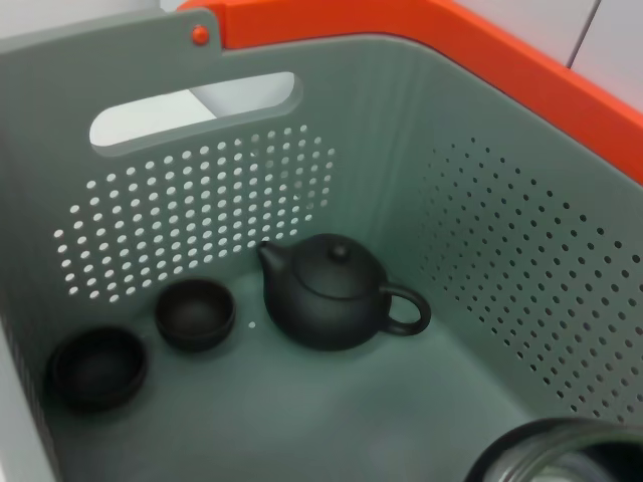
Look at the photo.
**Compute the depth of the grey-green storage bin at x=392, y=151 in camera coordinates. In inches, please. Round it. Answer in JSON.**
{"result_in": 15}

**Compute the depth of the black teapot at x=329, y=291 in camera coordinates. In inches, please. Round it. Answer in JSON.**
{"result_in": 14}

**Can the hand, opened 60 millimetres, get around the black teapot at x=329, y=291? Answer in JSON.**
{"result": false}

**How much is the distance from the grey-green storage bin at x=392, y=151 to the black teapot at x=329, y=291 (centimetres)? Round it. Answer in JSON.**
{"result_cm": 10}

